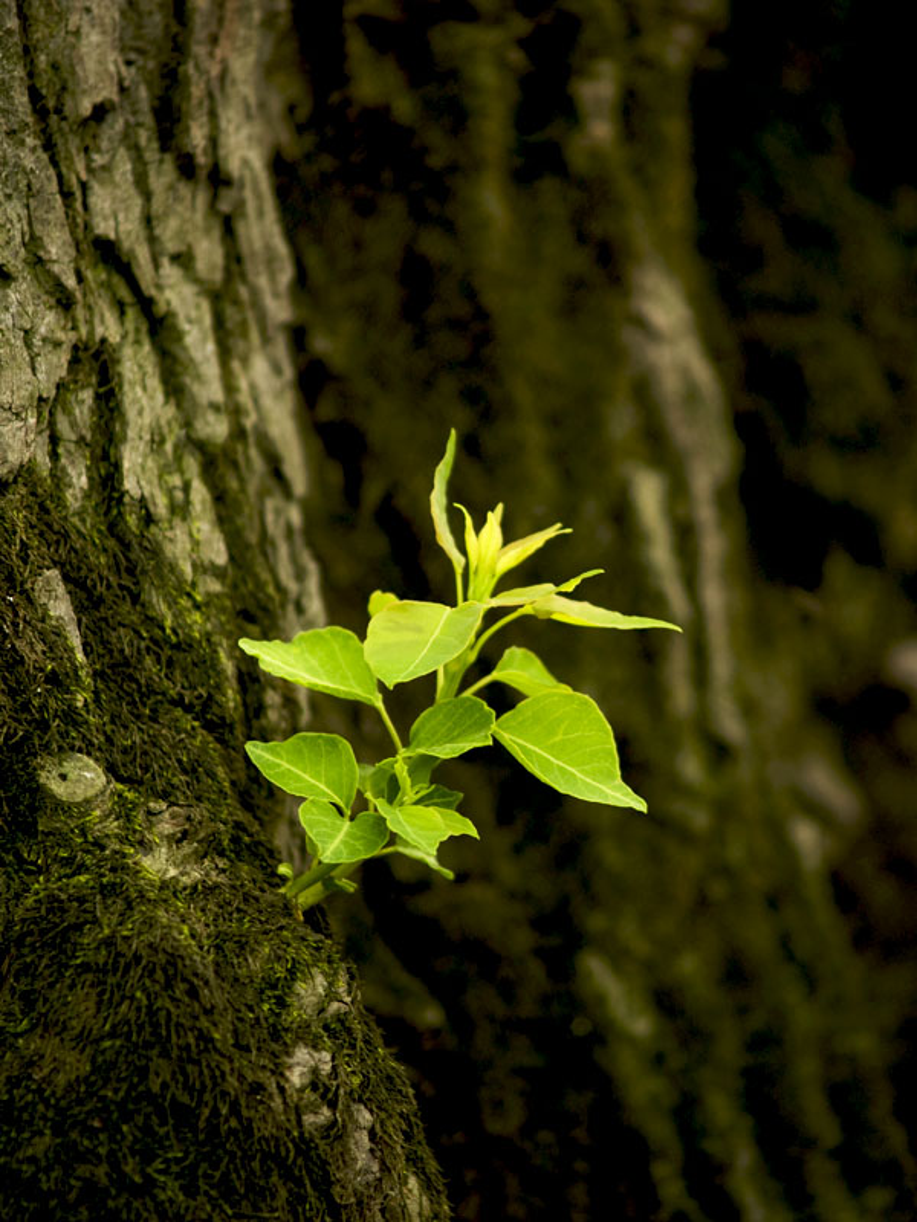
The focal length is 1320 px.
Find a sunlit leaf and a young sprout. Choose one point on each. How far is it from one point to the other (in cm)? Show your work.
Sunlit leaf: at (592, 614), depth ~ 41.3 cm
Young sprout: at (450, 718), depth ~ 39.4 cm
Difference across the image ~ 5.4 cm
Depth difference = 41.3 - 39.4 = 1.9 cm
Total distance = sqrt(difference across the image**2 + depth difference**2) = sqrt(5.4**2 + 1.9**2) = 5.7 cm
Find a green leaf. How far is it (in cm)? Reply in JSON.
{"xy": [443, 507], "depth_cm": 42.5}
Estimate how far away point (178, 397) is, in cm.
53.0
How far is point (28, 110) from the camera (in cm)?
47.0
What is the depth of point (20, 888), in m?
0.384
